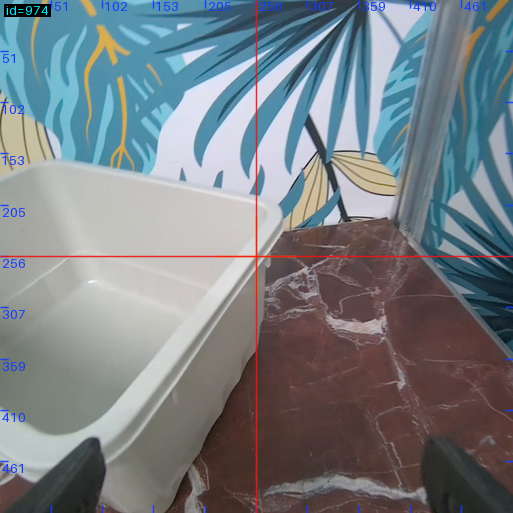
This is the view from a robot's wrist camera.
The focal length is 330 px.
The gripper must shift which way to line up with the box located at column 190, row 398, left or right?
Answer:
left
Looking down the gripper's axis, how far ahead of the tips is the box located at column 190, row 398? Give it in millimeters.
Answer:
88
